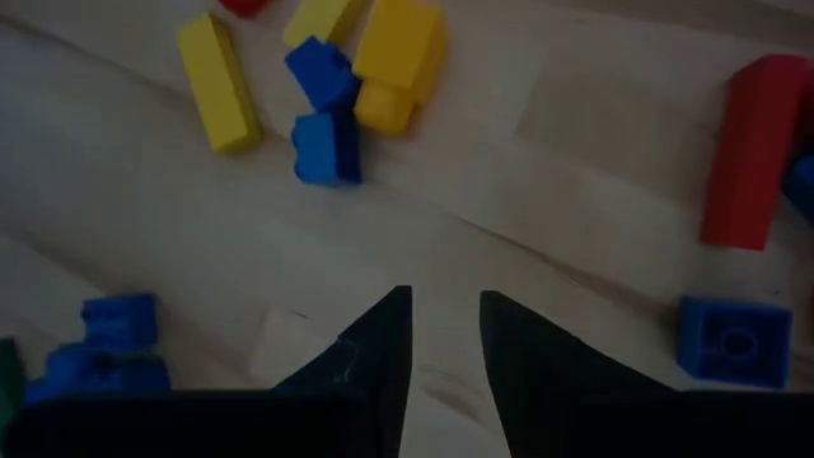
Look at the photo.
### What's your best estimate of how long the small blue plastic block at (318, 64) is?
about 37 mm

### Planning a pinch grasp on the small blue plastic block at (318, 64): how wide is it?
about 26 mm

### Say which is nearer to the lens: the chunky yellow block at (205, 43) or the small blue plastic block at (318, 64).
the small blue plastic block

